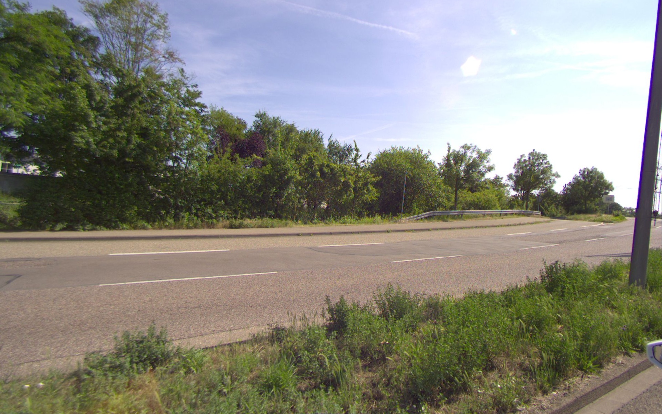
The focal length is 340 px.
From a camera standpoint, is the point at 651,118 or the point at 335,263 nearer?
the point at 651,118

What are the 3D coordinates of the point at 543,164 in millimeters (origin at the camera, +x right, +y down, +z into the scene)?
(26099, -5450, 42258)

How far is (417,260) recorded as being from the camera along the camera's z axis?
27.9ft

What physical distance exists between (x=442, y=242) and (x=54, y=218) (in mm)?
15090

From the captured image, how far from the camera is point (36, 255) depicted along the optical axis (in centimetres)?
772

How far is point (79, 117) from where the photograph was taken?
12.6 metres

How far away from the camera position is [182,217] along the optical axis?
15561 millimetres

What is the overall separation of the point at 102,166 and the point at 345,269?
12120 mm

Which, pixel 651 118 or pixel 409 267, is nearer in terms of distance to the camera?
pixel 651 118

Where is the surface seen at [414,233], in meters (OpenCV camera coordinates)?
(3.93, 1.11, 16.54)

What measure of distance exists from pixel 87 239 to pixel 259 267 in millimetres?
7022

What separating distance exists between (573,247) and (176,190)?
16.5 m

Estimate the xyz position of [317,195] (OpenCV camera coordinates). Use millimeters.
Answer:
(-1090, -858, 22208)

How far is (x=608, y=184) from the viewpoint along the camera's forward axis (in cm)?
5593

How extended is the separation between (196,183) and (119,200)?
10.5 feet

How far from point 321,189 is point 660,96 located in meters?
18.6

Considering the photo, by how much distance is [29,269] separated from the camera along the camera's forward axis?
6.14 m

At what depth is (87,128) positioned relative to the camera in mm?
13611

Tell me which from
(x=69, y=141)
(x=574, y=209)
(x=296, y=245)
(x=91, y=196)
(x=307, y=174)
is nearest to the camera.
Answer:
(x=296, y=245)

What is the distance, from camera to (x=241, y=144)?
96.7ft

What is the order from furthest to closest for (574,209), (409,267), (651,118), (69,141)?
(574,209) → (69,141) → (409,267) → (651,118)

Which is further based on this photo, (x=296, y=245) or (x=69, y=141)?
(x=69, y=141)

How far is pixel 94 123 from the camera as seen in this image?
548 inches
